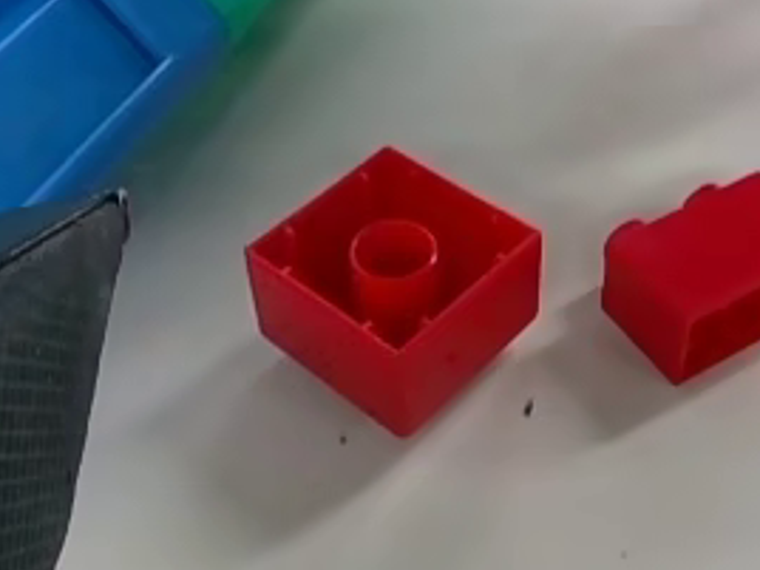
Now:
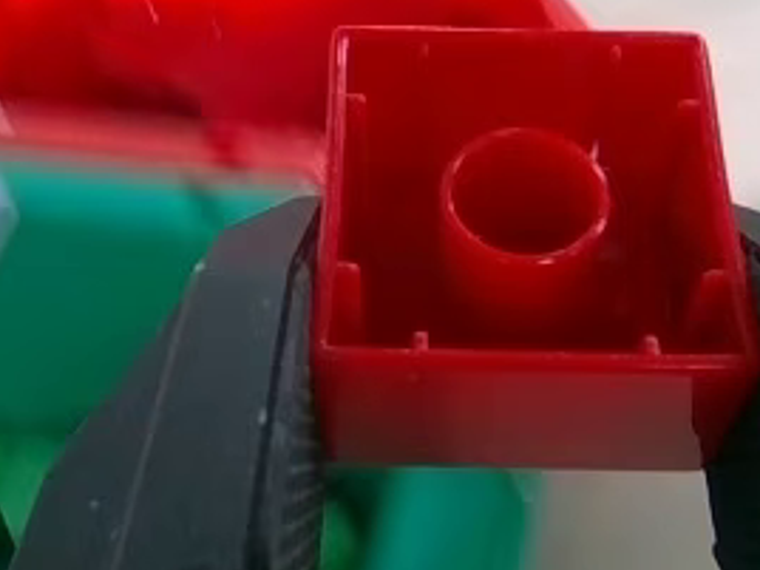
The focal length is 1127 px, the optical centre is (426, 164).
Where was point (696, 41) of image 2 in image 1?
moved
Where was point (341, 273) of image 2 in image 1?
on the gripper
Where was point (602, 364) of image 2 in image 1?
on the gripper
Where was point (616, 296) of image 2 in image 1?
on the gripper
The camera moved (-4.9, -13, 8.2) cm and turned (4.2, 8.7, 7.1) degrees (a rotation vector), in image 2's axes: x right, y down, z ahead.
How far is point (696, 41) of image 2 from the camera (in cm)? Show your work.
Match in image 1: it moved, so can't triangulate
Depth ≈ 9.3 cm
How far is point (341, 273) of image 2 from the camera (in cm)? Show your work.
Match in image 1: it moves with the camera, so can't triangulate
Depth ≈ 8.1 cm
